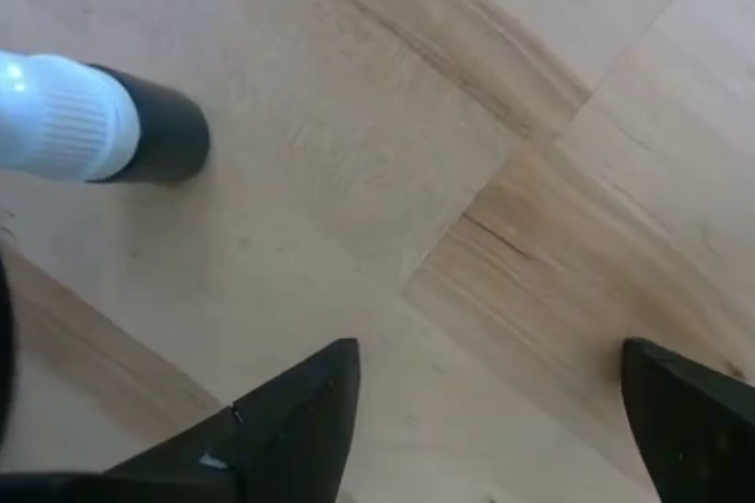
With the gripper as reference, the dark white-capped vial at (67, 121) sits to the left.
